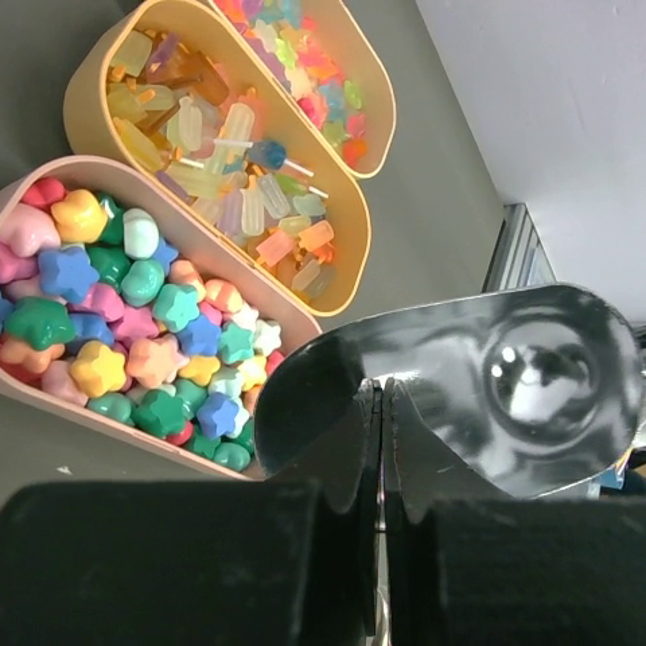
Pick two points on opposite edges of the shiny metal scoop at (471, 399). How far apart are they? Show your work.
Physical size ≈ 11.5 cm
Opposite edges: (256, 428), (644, 377)
Apparent size = √((644 - 256)² + (428 - 377)²) = 391 px
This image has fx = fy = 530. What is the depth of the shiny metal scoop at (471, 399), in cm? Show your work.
Distance = focal length × physical size / apparent size = 530 × 11.5 / 391 = 15.6 cm
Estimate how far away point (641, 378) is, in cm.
15.8
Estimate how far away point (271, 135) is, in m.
0.328
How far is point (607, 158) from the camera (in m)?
0.647
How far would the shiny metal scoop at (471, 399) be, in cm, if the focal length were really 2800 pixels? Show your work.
Distance = focal length × physical size / apparent size = 2800 × 11.5 / 391 = 82.4 cm
